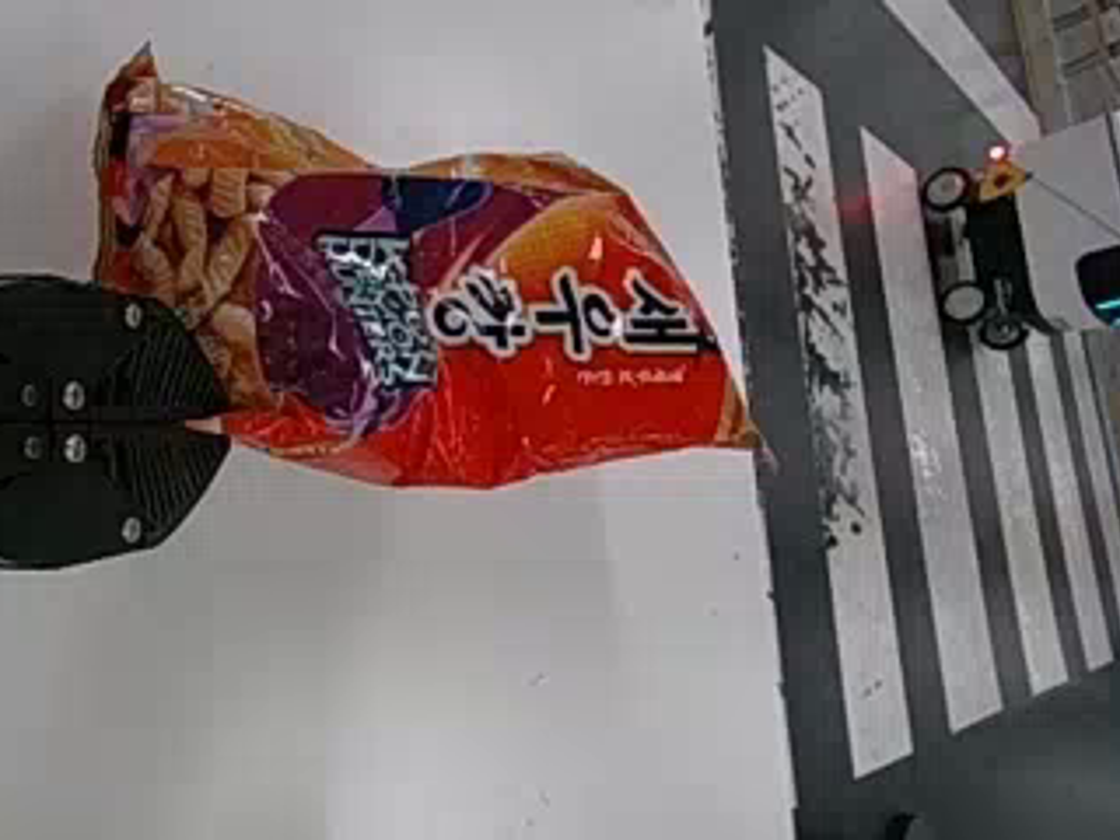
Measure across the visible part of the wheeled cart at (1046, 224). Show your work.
Real span ≈ 77.3 cm
Opposite edges: (1026, 144), (1073, 331)
Span in the image = √((1073 − 1026)² + (331 − 144)²) = 193 px
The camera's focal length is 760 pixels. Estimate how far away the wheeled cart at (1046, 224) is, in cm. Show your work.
Depth = focal length × real span ÷ span in the image = 760 × 77.3 ÷ 193 = 304.4 cm
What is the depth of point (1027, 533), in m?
3.451
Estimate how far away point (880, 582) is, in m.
2.357
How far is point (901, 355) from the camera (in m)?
2.799
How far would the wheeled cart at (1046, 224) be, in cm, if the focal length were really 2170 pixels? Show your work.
Depth = focal length × real span ÷ span in the image = 2170 × 77.3 ÷ 193 = 869.1 cm
